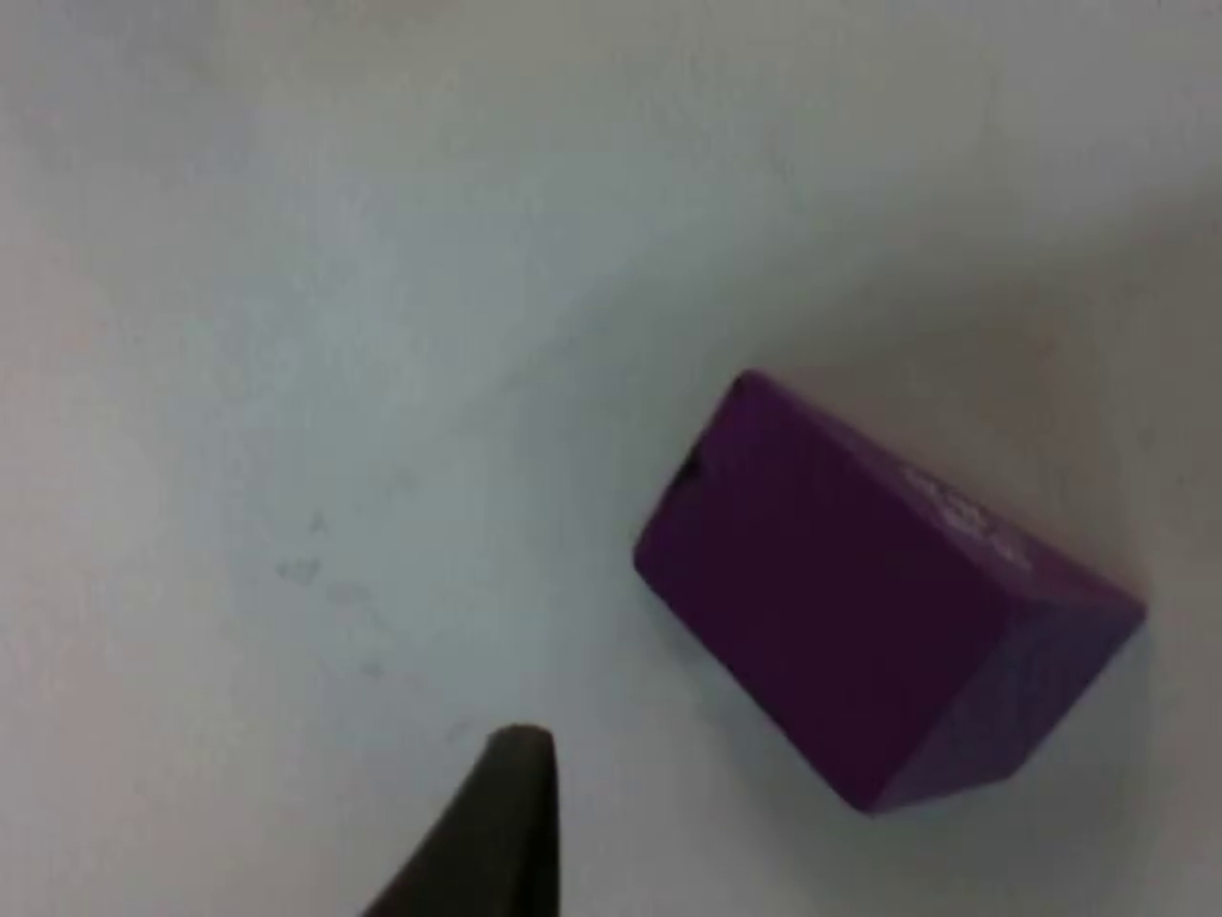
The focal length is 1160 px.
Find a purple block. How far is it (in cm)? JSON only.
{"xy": [913, 639], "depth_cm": 12.0}
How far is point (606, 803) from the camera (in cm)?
15.7
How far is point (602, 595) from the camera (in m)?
0.15
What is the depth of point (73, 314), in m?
0.14
